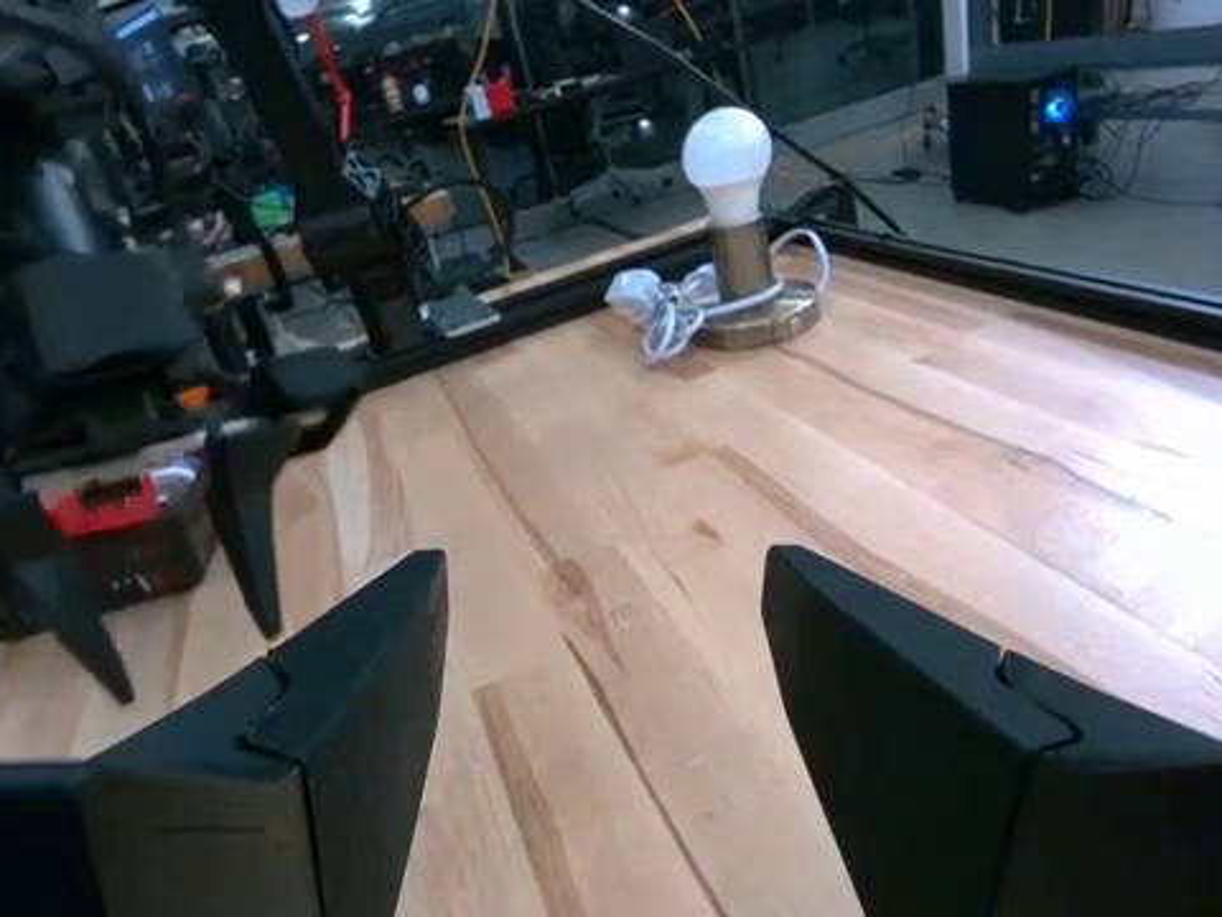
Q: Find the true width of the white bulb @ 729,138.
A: ~5.8 centimeters
